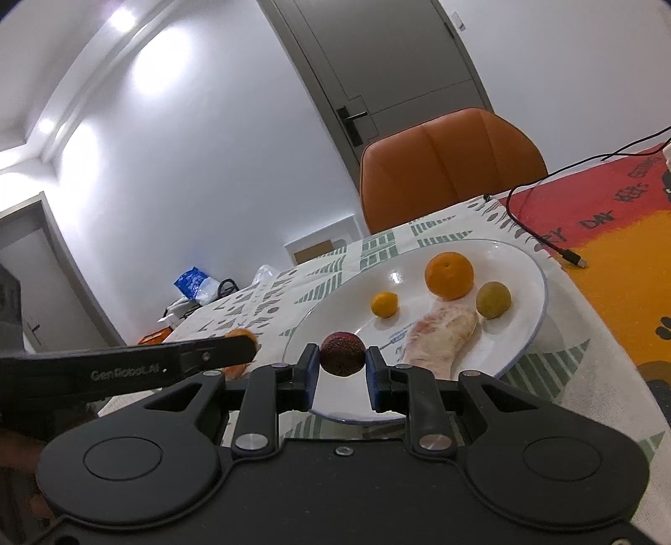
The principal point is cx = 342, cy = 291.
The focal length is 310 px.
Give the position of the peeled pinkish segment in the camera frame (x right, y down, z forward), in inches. (2.6, 1.7, 8.1)
